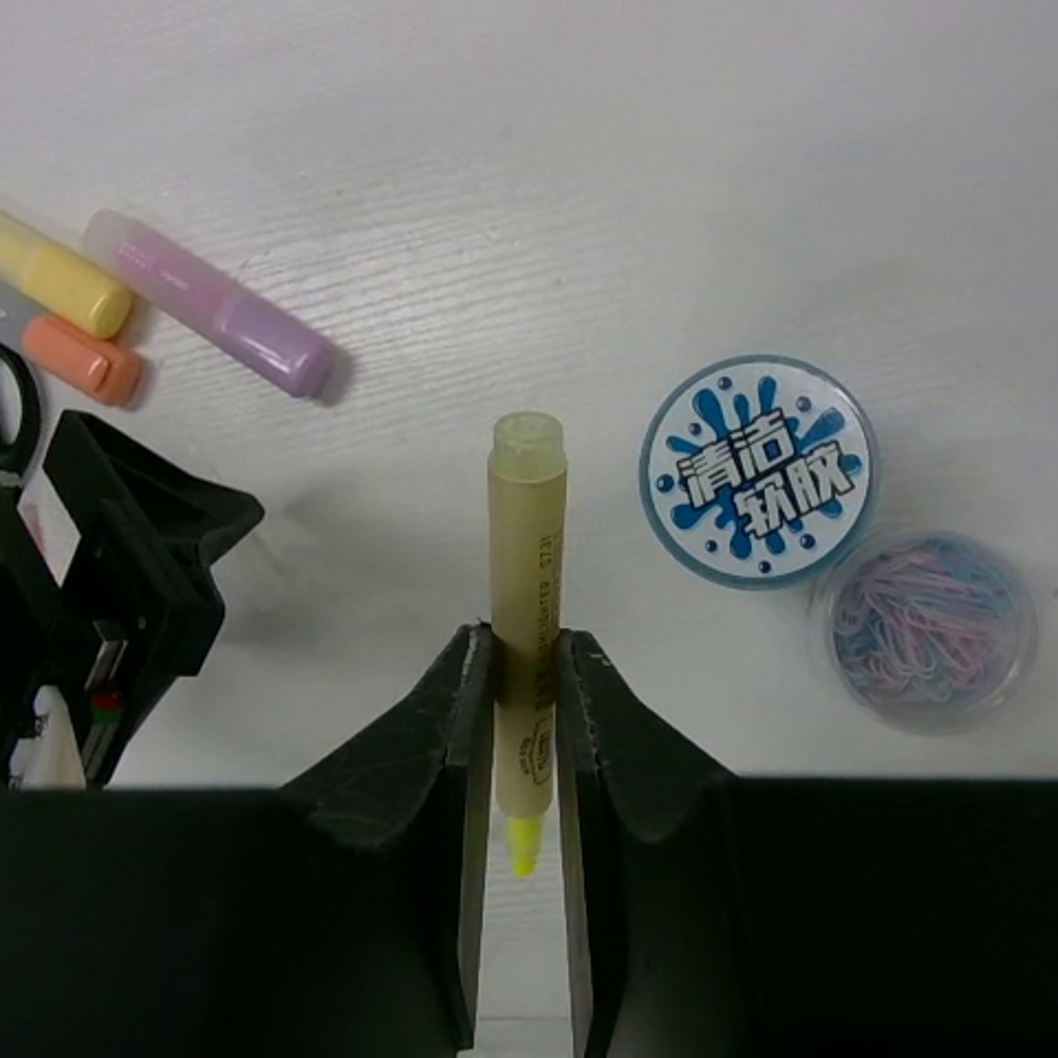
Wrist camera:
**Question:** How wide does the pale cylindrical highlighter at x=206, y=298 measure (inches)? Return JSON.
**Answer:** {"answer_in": 0.9}

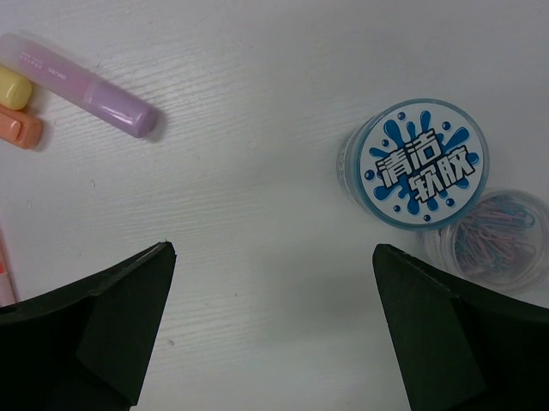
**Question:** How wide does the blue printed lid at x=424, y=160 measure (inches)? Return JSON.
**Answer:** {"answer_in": 2.4}

